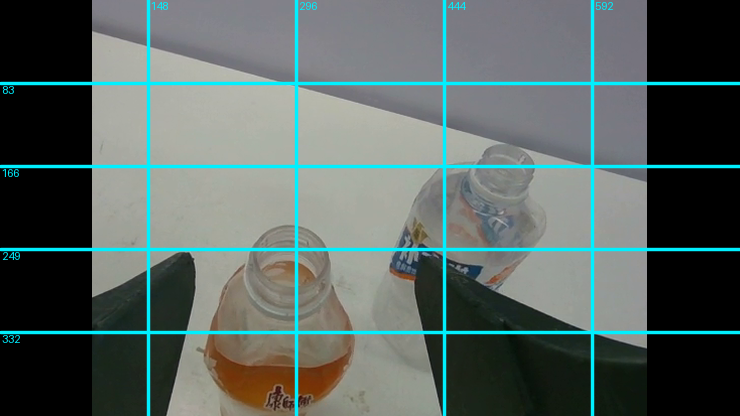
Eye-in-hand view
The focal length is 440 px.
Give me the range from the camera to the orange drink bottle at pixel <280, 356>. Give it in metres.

Measured from the camera, the orange drink bottle at pixel <280, 356> is 0.160 m away.

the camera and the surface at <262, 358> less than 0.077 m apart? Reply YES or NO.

NO.

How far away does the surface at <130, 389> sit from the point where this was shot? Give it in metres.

The surface at <130, 389> lies at roughly 0.092 m from the camera.

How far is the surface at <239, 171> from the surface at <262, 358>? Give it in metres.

Between the surface at <239, 171> and the surface at <262, 358>, the distance is 0.318 m.

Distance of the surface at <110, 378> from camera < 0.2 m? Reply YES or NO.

YES.

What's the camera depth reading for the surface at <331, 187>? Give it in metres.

The range from the camera to the surface at <331, 187> is 0.457 m.

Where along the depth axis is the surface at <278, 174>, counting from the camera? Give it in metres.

From the viewpoint of this photo, the surface at <278, 174> is 0.455 m away.

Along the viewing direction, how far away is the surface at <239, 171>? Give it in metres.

The z-distance from the camera to the surface at <239, 171> is 0.447 m.

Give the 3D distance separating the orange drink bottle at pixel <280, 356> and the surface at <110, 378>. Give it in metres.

Going straight from the orange drink bottle at pixel <280, 356> to the surface at <110, 378> covers 0.083 m.

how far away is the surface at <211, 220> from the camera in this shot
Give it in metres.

Seen from the camera, the surface at <211, 220> lies at a depth of 0.402 m.

